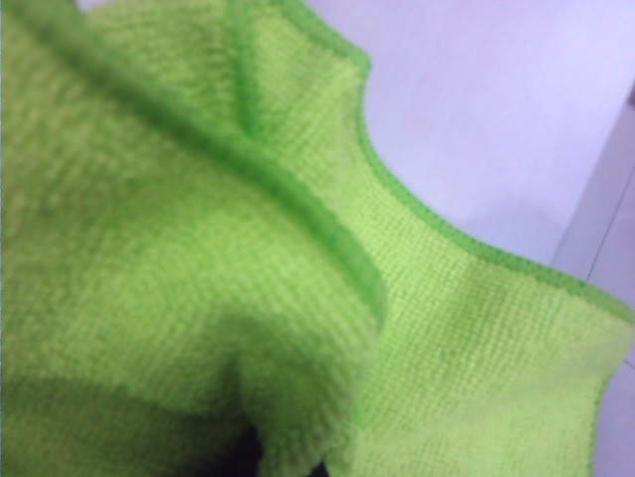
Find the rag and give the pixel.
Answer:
[199,247]

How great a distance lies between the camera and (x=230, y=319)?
8.6 cm

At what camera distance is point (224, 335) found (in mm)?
87

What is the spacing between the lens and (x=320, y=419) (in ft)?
0.287
